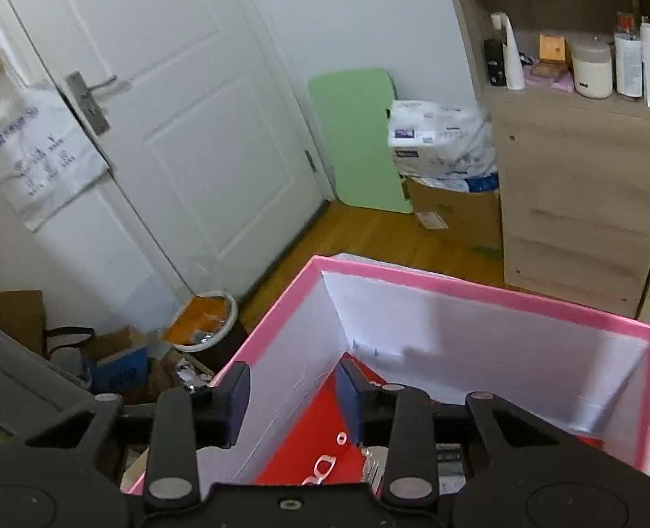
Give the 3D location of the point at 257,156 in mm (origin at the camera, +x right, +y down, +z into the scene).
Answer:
(-250, -407, 1488)

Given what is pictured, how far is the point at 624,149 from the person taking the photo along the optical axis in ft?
2.209

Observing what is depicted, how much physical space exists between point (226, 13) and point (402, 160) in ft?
2.688

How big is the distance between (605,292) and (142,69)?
1.489 meters

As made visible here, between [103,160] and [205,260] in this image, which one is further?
[205,260]

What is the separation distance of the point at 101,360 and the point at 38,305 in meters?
0.243

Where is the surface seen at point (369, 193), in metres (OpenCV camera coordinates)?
(0.190, -0.293, 1.685)

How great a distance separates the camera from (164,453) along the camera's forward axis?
62mm

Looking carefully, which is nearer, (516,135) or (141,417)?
(141,417)

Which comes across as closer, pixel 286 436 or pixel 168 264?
pixel 286 436

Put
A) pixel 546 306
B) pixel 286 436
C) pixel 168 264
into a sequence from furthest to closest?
pixel 168 264 → pixel 286 436 → pixel 546 306

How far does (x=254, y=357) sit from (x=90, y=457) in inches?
6.21

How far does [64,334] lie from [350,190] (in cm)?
125.6

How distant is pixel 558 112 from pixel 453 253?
69.8 centimetres

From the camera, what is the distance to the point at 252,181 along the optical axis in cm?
148.5

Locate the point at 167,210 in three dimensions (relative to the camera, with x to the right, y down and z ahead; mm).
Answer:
(-495, -174, 1213)

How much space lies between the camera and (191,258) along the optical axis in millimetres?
1318

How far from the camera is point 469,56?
2.659ft

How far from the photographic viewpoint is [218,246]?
1.402 metres

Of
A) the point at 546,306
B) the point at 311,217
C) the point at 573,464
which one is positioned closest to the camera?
the point at 573,464

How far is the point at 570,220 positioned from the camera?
34.86 inches

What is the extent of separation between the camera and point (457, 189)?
1.207 meters

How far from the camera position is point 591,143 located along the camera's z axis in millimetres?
723
